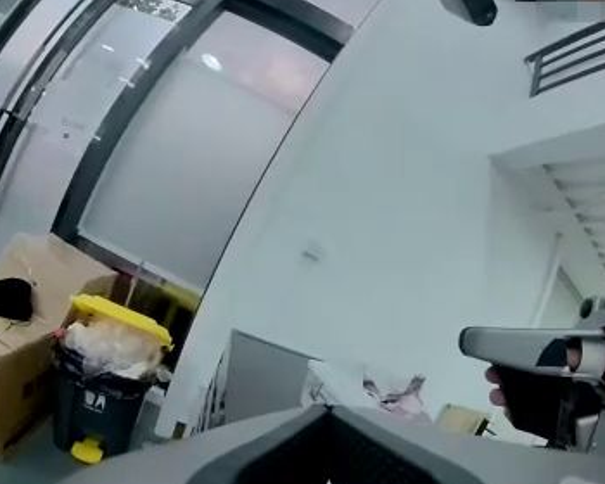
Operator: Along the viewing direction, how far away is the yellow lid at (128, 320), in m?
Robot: 0.777 m
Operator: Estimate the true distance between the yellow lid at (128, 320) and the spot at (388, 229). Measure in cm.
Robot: 121.2 cm
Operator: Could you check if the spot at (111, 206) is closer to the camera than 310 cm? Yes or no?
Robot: yes
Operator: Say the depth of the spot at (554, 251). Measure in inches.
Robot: 66.2 in
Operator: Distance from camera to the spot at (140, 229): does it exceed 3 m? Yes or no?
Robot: no
